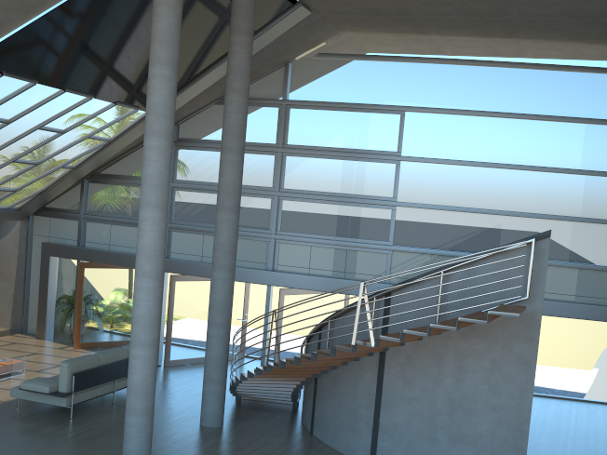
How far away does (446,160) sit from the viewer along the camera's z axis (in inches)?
631

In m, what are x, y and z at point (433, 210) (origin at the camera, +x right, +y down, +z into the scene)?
(2.55, -0.33, 16.17)

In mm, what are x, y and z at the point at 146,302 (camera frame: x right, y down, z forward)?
(-2065, 996, 10902)

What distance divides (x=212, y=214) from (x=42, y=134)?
386cm

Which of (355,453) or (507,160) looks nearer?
(355,453)

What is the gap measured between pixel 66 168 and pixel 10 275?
4.08m

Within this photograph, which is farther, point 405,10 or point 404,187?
point 404,187

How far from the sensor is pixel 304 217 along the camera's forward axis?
16.9 m

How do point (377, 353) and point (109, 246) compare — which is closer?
point (377, 353)

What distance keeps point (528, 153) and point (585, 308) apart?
3.13 metres

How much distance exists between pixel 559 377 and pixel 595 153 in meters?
6.57

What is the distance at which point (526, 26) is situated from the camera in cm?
1458

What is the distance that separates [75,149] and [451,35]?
779 cm

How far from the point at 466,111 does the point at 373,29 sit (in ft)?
7.77

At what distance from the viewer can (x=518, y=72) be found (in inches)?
624

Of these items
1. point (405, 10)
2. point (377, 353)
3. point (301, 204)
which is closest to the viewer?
point (377, 353)

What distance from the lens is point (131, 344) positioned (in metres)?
11.0

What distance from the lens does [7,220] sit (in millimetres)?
20493

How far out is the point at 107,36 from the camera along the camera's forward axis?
41.7 feet

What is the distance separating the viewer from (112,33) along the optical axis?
12673 millimetres

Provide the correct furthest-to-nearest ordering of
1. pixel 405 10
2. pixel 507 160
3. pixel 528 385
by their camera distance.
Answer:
pixel 507 160, pixel 405 10, pixel 528 385

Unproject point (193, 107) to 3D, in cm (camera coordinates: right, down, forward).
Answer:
(-229, -249, 1741)

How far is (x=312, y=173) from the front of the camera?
1682cm
